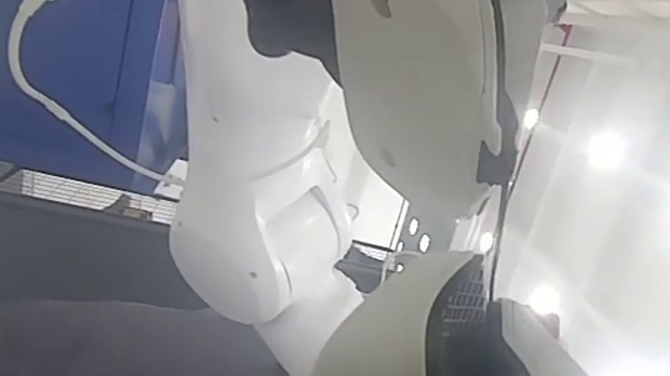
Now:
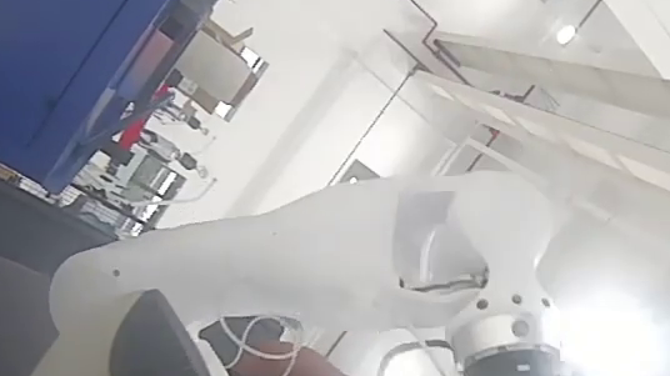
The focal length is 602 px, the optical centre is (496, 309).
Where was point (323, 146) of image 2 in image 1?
hidden
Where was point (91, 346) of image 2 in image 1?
moved
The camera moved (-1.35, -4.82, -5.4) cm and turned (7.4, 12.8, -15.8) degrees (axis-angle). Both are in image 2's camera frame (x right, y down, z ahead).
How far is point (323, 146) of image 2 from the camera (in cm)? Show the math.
In image 1: hidden, so can't triangulate
Depth ≈ 780.4 cm
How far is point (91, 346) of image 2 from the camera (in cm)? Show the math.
In image 1: it moved, so can't triangulate
Depth ≈ 9.1 cm
